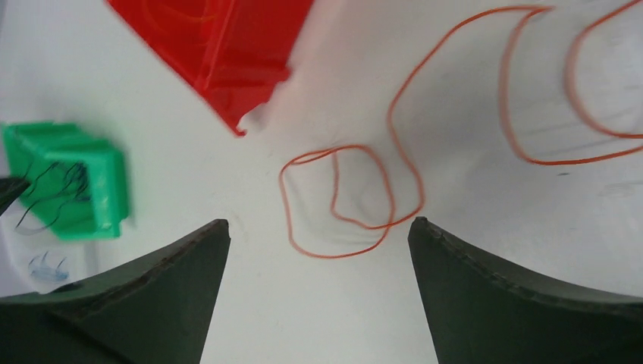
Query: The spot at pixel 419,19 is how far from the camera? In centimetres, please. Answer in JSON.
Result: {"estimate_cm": 19.7}
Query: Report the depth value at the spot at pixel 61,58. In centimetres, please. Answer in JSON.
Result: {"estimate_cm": 46.6}
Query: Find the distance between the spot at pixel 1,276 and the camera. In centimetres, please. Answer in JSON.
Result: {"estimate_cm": 67.7}
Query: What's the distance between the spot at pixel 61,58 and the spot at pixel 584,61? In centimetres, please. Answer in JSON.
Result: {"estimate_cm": 60.3}
